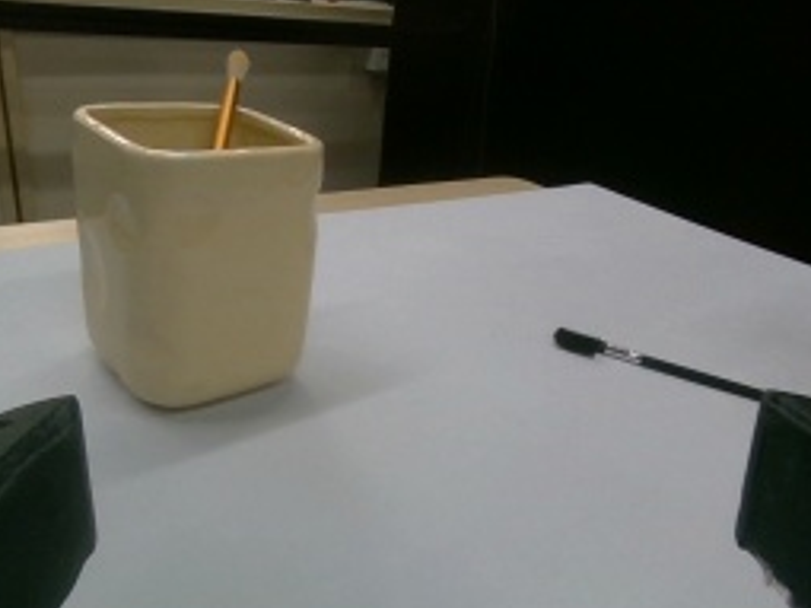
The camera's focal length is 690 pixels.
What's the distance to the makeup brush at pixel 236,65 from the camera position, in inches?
12.3in
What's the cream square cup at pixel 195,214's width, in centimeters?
9.6cm
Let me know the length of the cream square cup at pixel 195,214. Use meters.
0.135m
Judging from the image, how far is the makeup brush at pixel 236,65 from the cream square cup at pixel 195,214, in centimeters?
10.6cm
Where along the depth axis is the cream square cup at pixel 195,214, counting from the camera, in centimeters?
24.6cm
